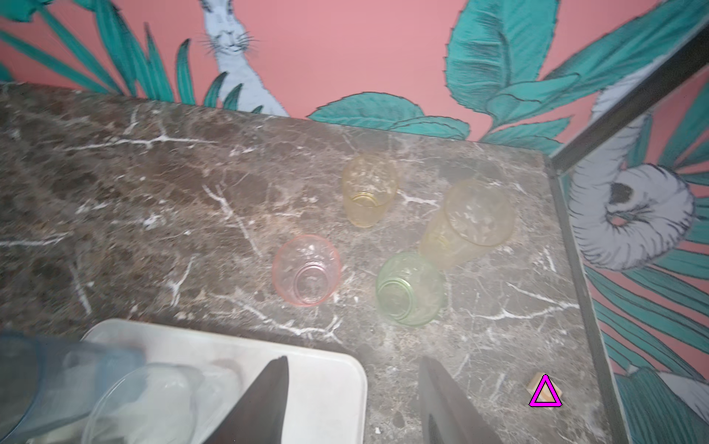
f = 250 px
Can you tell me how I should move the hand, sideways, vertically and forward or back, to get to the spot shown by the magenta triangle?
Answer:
Right by 0.267 m; down by 0.246 m; forward by 0.146 m.
